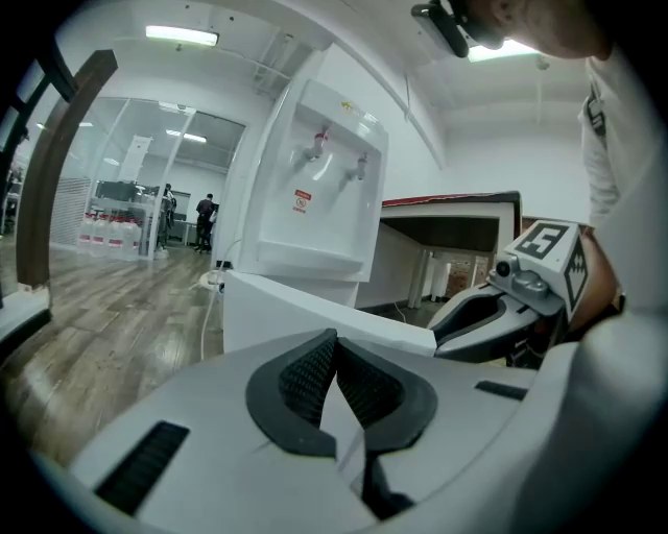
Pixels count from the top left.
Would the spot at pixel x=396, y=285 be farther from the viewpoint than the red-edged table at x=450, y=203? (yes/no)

yes

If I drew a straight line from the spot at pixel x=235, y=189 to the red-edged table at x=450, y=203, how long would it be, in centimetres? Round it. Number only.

258

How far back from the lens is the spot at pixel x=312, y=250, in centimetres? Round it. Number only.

27

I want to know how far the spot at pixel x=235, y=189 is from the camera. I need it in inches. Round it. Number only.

79

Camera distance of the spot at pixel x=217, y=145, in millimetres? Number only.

2736

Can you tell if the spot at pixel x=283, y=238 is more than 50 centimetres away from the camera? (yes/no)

no

